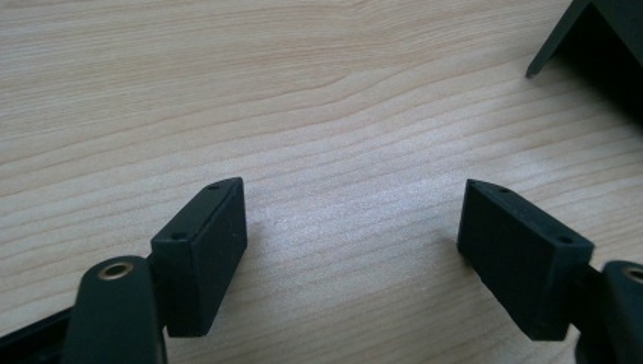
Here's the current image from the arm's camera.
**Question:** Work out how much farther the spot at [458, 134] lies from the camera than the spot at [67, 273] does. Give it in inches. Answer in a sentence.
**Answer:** The spot at [458, 134] is farther by 1.1 in.

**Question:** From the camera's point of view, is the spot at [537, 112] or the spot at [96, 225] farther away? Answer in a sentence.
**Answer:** The spot at [537, 112] is the more distant one.

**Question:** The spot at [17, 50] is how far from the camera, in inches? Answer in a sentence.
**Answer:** It's 5.9 in away.

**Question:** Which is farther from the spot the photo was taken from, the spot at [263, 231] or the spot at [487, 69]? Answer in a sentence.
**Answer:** The spot at [487, 69] is further away.

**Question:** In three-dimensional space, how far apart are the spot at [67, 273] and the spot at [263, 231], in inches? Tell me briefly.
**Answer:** Approximately 2.5 in.

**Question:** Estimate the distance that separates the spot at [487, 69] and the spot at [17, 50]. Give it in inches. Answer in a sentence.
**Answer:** I'd say 8.4 in.

